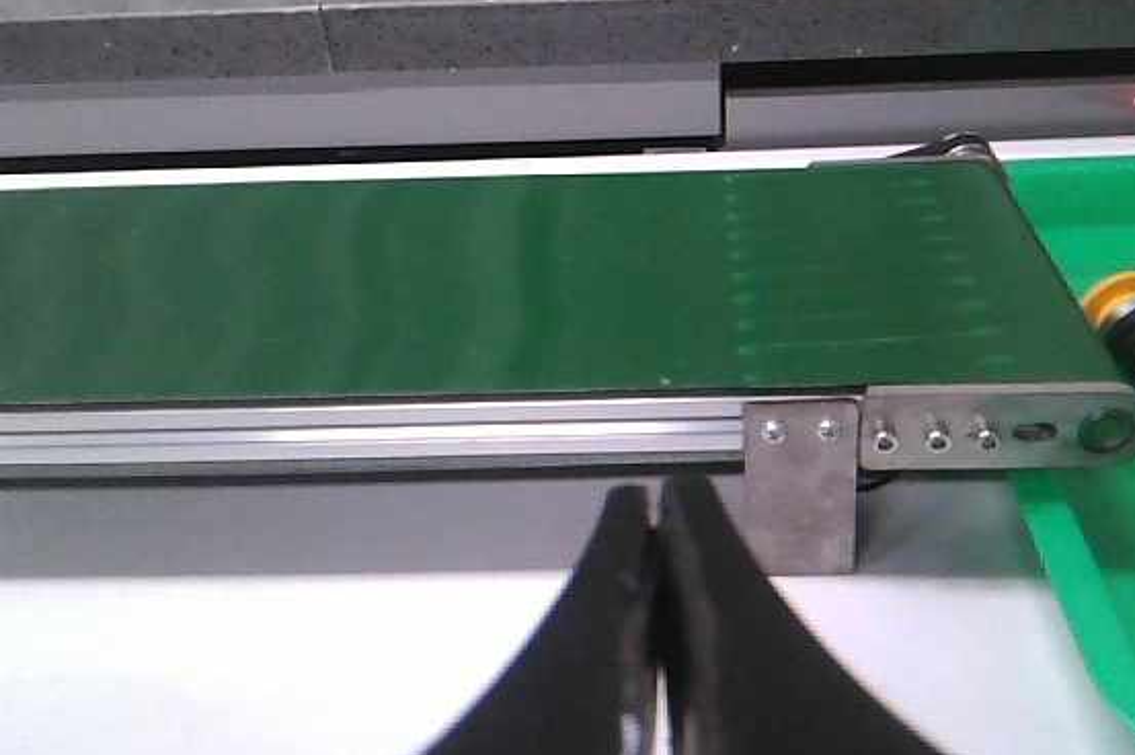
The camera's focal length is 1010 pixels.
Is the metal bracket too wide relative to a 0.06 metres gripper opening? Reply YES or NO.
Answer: NO
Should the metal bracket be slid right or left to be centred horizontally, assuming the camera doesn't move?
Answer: left
